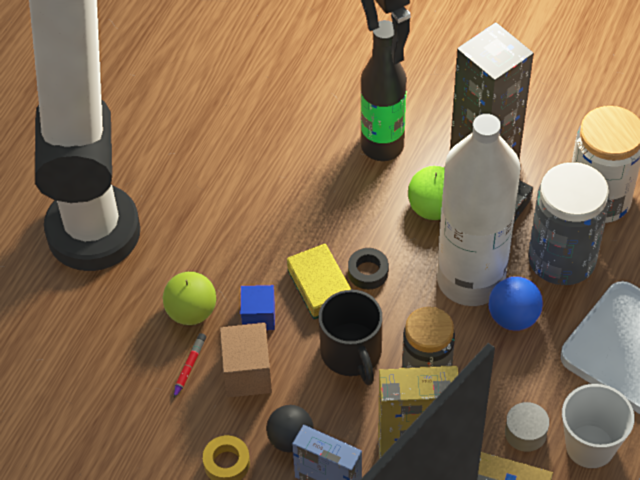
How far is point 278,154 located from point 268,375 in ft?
1.231

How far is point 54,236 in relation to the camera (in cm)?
204.4

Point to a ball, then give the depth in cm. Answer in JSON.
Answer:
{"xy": [286, 426], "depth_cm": 185.6}

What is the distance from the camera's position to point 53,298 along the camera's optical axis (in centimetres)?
203.1

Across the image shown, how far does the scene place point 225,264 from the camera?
2.056m

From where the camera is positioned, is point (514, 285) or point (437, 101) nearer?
point (514, 285)

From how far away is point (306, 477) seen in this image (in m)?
1.862

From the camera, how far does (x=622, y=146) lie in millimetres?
1966

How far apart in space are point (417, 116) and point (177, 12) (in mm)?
399

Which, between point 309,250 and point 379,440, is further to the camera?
point 309,250

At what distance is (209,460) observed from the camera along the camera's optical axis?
1.872 meters

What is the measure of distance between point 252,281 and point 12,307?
30.9 cm

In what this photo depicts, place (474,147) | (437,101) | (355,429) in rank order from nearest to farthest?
(474,147), (355,429), (437,101)

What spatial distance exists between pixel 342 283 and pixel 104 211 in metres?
0.315

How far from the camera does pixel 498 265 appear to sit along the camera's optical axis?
1.952 meters

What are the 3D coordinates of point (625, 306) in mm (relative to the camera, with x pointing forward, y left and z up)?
(2002, -387, -84)

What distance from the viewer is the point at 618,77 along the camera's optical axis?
222.3cm

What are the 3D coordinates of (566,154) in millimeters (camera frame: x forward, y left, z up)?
(2147, -335, 116)
